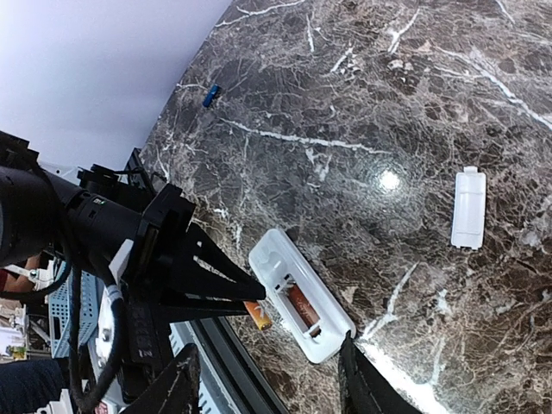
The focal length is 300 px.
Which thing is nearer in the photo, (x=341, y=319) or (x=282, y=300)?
(x=341, y=319)

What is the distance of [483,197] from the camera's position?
17.5 cm

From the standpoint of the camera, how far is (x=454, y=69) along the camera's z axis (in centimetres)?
20.7

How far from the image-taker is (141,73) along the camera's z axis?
1.918 feet

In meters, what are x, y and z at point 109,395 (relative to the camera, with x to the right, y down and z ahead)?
(-0.347, 0.411, 0.494)

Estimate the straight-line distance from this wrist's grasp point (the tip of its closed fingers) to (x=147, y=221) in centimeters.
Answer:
10.9

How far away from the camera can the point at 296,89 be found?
33.9cm

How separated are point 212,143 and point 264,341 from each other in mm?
290

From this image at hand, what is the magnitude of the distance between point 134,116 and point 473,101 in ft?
2.212

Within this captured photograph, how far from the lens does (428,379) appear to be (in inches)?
6.62

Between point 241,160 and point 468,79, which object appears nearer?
point 468,79

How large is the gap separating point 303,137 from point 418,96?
130 mm

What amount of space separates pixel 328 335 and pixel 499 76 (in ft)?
0.850

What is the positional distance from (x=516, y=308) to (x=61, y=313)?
1.038 metres

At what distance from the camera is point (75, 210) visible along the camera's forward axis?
0.171 meters

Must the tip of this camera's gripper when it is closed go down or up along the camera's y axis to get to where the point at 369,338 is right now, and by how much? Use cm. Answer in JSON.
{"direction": "down", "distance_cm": 5.2}

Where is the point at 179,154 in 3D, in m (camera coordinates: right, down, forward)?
(-0.154, -0.092, 0.495)

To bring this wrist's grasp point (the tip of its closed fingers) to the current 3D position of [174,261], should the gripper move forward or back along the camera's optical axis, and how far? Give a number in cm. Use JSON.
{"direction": "forward", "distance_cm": 7.6}

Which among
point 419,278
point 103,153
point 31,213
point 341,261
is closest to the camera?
point 31,213

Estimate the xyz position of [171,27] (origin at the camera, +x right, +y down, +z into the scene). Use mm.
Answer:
(-217, -405, 554)

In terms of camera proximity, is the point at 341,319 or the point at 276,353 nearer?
the point at 341,319

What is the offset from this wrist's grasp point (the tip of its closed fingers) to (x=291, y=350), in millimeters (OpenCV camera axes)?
(22, 81, 160)

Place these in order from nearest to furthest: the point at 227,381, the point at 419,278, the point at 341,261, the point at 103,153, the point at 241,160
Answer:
the point at 419,278, the point at 341,261, the point at 227,381, the point at 241,160, the point at 103,153

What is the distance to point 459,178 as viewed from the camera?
0.190 m

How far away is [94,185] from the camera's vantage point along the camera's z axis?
0.432m

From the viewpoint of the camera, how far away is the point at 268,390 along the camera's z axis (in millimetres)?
257

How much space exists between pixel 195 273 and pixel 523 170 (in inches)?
9.53
